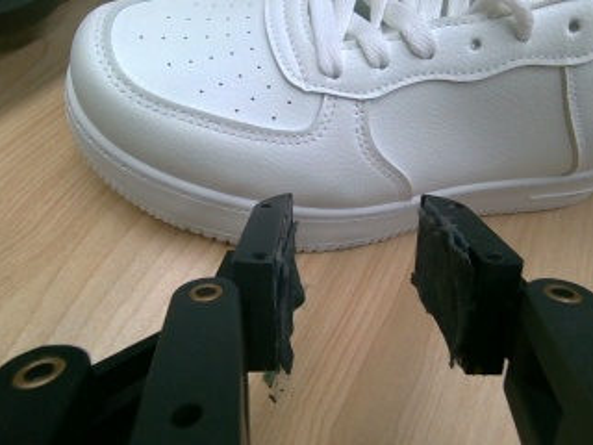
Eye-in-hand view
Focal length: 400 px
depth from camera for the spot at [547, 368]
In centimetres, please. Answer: The camera is 6.1 cm from the spot at [547, 368].
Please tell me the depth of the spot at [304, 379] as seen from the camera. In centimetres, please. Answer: Estimated at 15.1 cm.
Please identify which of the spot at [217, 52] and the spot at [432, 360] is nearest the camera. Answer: The spot at [217, 52] is closest.
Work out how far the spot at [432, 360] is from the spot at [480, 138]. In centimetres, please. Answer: Estimated: 9.2 cm.
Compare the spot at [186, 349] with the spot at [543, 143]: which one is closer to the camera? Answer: The closer one is the spot at [186, 349].
